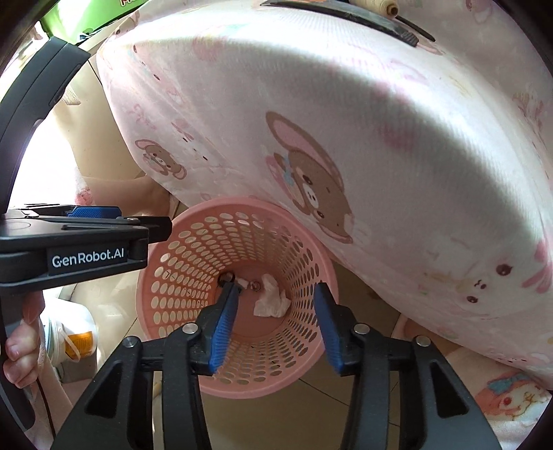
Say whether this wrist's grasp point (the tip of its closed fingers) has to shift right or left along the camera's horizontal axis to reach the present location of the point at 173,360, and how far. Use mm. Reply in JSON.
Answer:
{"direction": "left", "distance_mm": 36}

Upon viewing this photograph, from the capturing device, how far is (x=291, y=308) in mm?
414

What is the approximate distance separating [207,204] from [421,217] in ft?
0.789

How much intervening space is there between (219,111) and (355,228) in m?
0.089

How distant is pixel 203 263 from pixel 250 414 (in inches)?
14.05

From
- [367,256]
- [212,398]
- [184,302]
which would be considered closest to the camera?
[367,256]

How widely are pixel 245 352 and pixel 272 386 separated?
156 mm

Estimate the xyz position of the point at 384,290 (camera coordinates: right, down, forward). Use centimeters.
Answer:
(8.8, 4.6, 15.3)

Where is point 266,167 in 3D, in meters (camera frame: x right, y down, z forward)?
(-0.005, -0.037, 0.116)

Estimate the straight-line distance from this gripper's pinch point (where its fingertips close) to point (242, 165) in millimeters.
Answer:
91

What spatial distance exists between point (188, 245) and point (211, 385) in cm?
19.6

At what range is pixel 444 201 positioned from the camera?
0.044 meters

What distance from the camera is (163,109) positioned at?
14.9 cm

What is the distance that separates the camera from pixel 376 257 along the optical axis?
0.361 feet

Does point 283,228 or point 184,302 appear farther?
point 184,302

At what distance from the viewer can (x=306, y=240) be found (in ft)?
0.826

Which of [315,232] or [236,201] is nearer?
[315,232]

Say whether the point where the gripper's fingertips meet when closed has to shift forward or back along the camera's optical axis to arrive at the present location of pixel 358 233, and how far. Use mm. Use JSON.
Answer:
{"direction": "back", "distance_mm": 27}

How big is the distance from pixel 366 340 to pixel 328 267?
16.8 cm

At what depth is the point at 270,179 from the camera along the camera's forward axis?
129mm

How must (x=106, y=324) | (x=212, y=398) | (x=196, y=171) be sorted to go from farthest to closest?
1. (x=106, y=324)
2. (x=212, y=398)
3. (x=196, y=171)

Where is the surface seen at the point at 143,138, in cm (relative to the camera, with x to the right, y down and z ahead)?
(-17.5, -12.6, 22.2)

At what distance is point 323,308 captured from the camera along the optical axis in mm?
97

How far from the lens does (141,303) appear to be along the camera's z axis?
0.215m

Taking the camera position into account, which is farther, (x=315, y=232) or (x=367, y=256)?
(x=315, y=232)

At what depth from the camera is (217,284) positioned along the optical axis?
0.434 m

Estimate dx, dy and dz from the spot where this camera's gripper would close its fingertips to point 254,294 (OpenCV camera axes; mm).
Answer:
(-45, 88, 298)
